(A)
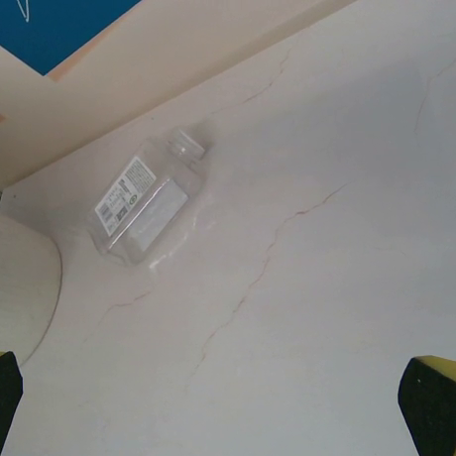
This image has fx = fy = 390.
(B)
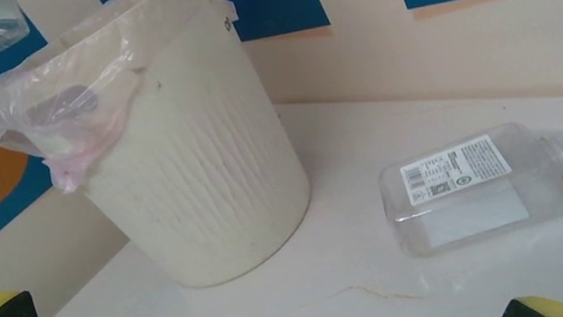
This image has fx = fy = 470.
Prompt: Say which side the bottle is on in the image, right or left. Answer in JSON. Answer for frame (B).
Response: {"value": "right"}

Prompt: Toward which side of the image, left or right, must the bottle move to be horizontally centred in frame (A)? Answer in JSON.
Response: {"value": "right"}

